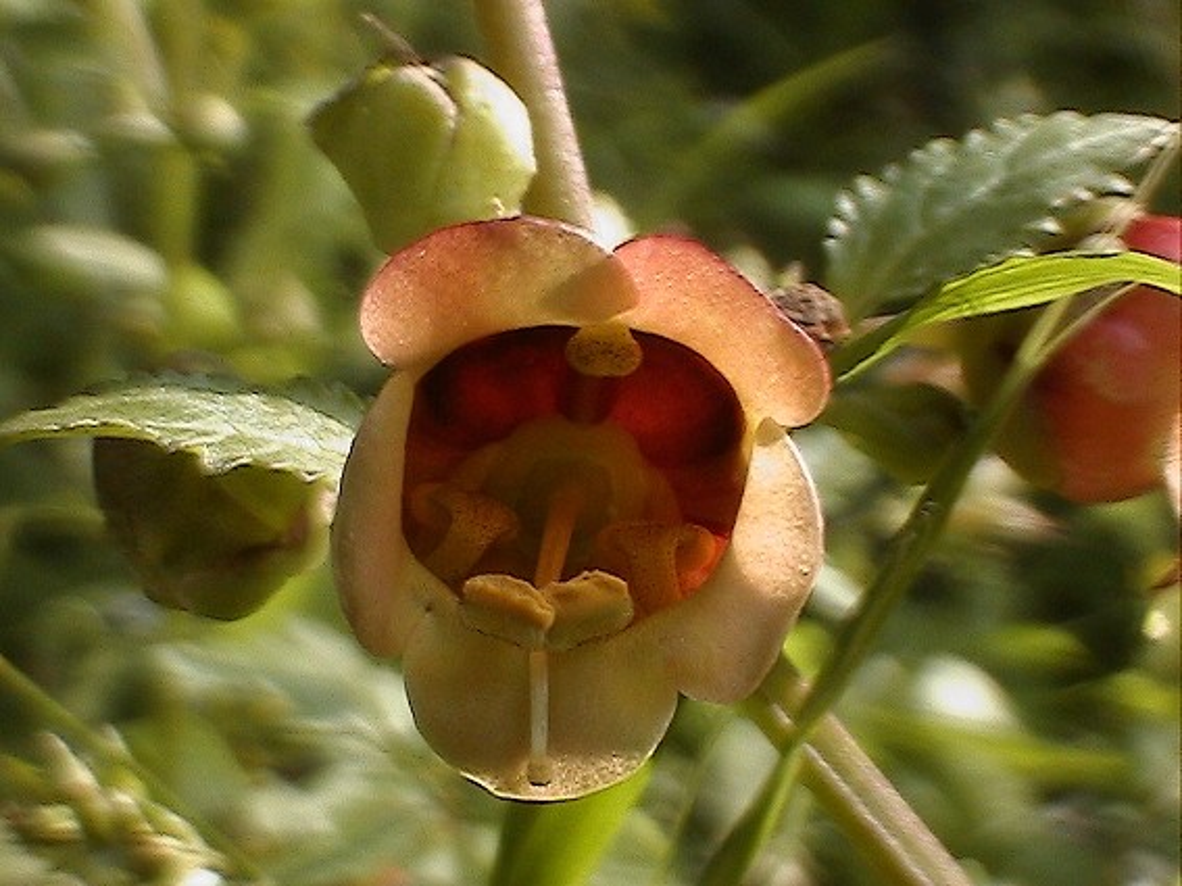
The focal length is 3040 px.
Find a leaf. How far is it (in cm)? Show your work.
Pixel: (976, 199)
Edge pixels: (826, 274), (1176, 124)
Apparent size = √((1176 - 826)² + (274 - 124)²) = 381 px
Physical size ≈ 1.1 cm
Depth = focal length · physical size / apparent size = 3040 · 1.1 / 381 = 8.8 cm
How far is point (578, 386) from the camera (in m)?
0.084
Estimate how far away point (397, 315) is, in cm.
7.5
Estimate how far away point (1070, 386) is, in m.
0.088
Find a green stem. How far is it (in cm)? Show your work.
Pixel: (857, 641)
Edge pixels: (749, 857), (1062, 299)
Apparent size = √((1062 - 749)² + (857 - 299)²) = 640 px
Physical size ≈ 1.7 cm
Depth = focal length · physical size / apparent size = 3040 · 1.7 / 640 = 8.1 cm
